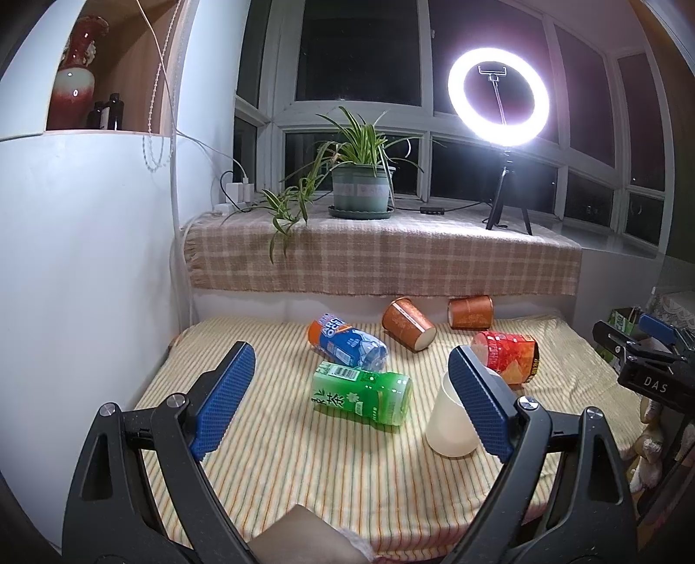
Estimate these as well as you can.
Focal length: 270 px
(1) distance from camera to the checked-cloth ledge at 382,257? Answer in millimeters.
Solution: 468 millimeters from the camera.
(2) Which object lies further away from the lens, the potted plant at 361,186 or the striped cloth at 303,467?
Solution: The potted plant is further.
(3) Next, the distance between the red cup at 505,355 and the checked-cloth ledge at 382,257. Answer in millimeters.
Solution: Just about 264 millimeters.
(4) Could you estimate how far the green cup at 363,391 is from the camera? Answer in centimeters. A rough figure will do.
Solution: 27 centimeters.
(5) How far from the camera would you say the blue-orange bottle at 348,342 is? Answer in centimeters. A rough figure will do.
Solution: Roughly 36 centimeters from the viewpoint.
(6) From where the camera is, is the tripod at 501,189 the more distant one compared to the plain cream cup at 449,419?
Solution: yes
